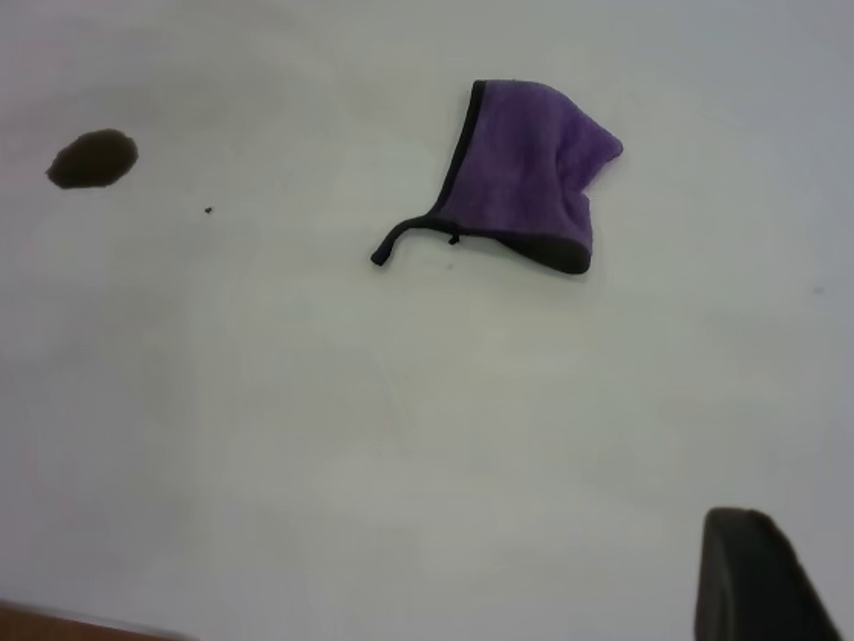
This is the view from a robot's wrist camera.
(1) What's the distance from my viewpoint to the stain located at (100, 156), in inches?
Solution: approximately 22.9 inches
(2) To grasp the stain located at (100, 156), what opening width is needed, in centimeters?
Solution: approximately 5.2 centimeters
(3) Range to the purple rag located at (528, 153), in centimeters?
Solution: approximately 57.6 centimeters
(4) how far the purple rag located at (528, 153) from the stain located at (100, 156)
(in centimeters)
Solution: approximately 26.6 centimeters
